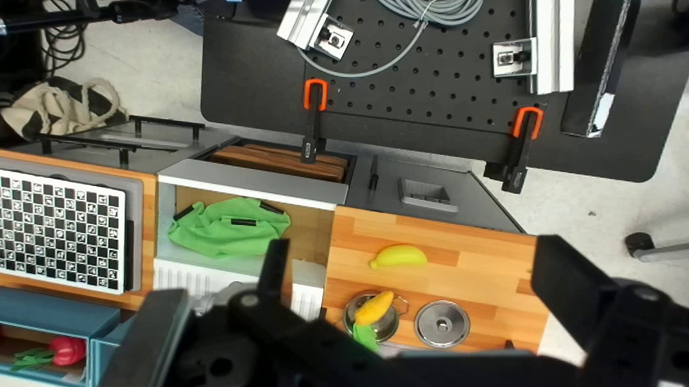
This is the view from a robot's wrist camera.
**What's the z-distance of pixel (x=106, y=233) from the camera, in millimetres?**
roughly 802 mm

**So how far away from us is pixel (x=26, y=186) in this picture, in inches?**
roughly 31.2 in

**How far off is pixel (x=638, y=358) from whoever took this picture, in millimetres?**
roughly 86 mm

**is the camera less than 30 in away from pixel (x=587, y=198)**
nope

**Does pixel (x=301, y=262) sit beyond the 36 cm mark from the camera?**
yep

